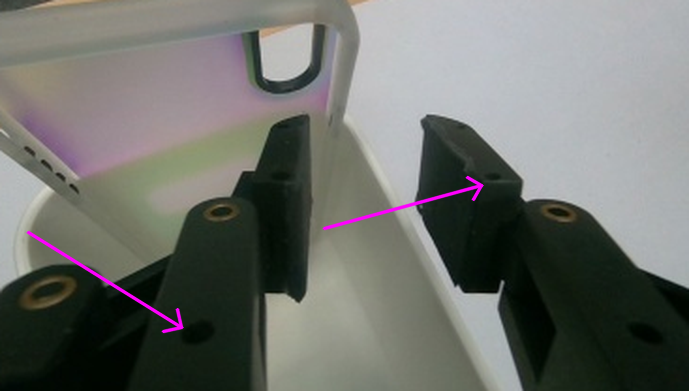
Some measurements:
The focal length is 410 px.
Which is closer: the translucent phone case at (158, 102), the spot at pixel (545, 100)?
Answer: translucent phone case at (158, 102)
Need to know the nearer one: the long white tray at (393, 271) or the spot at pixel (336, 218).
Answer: long white tray at (393, 271)
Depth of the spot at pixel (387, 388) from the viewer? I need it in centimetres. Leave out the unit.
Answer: 18.6
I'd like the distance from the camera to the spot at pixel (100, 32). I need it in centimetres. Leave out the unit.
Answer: 7.0
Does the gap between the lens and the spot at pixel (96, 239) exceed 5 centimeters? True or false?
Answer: true
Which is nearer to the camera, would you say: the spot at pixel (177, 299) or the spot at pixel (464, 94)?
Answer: spot at pixel (177, 299)
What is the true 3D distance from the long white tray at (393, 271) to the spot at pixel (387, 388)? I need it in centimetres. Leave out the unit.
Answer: 7.2
